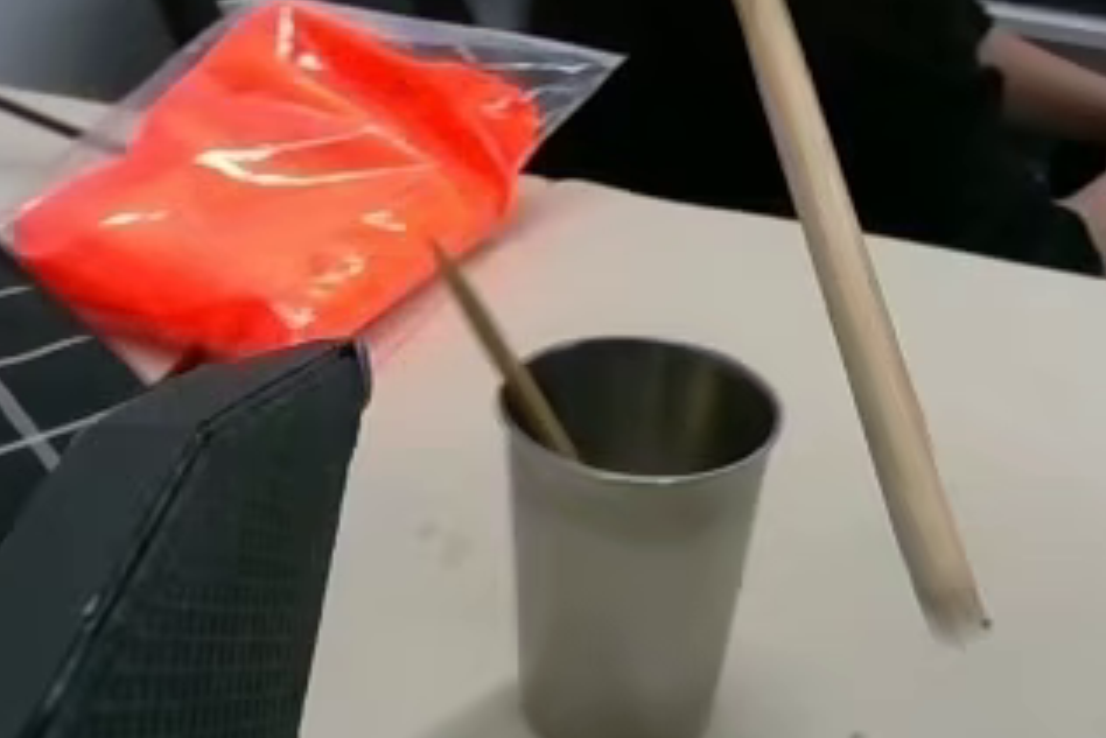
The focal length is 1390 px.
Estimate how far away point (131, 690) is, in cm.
6.5
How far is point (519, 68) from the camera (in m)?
0.65
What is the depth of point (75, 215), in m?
0.49
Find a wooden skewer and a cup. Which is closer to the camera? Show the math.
Wooden skewer: at (887, 396), depth ≈ 12.4 cm
Cup: at (628, 526), depth ≈ 28.2 cm
Compare the depths: 12.4 < 28.2
Closer: wooden skewer
